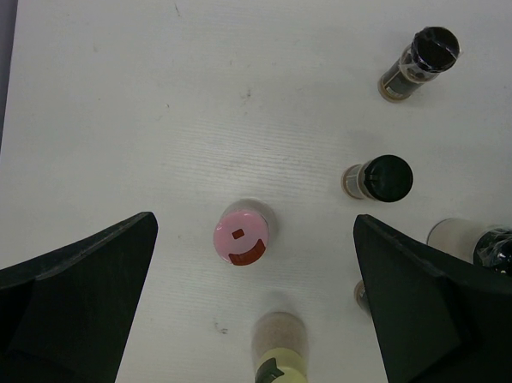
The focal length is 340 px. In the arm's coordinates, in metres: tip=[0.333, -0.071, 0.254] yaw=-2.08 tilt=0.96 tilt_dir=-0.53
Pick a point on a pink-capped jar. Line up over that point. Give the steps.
Pink-capped jar: pixel (243, 234)
Where the gripper would land: (257, 214)
Gap right in the picture: about -0.013 m
Gap up in the picture: about -0.016 m
Picture right, in the arm's axes = (cos(yaw), sin(yaw)) = (cos(-2.08), sin(-2.08)) = (-0.487, -0.873)
Picture up, in the arm's axes = (-sin(yaw), cos(yaw)) = (0.873, -0.487)
Move = gap right * picture right + gap up * picture up = -0.013 * (-0.487, -0.873) + (-0.016) * (0.873, -0.487) = (-0.008, 0.019) m
Target = tip + move = (0.333, -0.071) + (-0.008, 0.019) = (0.325, -0.052) m
Distance to move = sqrt((-0.008)^2 + 0.019^2) = 0.021 m
Already lined up (within 0.02 m)? 0.021 >= 0.02, so no
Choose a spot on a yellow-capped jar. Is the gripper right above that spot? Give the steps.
Yellow-capped jar: pixel (277, 349)
Where the gripper would land: (257, 214)
Gap right in the picture: about 0.018 m
Gap up in the picture: about -0.124 m
Picture right, in the arm's axes = (cos(yaw), sin(yaw)) = (cos(-2.08), sin(-2.08)) = (-0.487, -0.873)
Picture up, in the arm's axes = (-sin(yaw), cos(yaw)) = (0.873, -0.487)
Move = gap right * picture right + gap up * picture up = 0.018 * (-0.487, -0.873) + (-0.124) * (0.873, -0.487) = (-0.117, 0.045) m
Target = tip + move = (0.333, -0.071) + (-0.117, 0.045) = (0.216, -0.026) m
Distance to move = sqrt((-0.117)^2 + 0.045^2) = 0.125 m
Lined up (within 0.02 m)? 0.125 >= 0.02, so no
